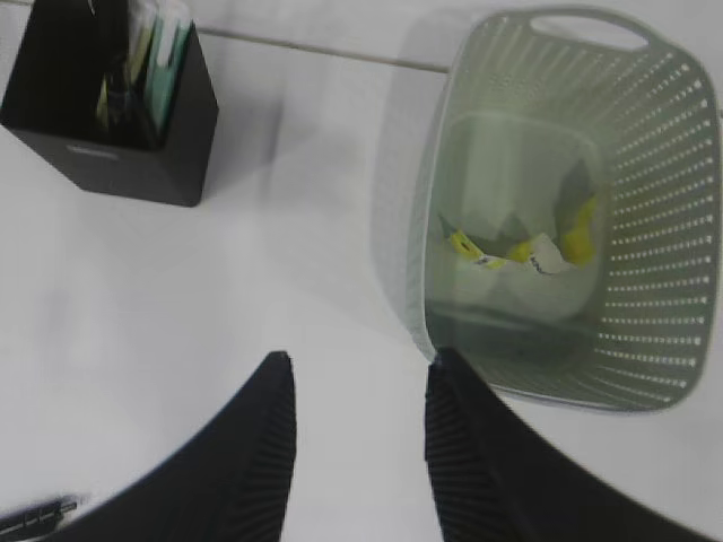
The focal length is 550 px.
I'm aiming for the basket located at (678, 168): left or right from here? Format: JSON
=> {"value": "right"}
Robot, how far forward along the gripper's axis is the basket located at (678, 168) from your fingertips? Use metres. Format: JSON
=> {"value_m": 0.211}
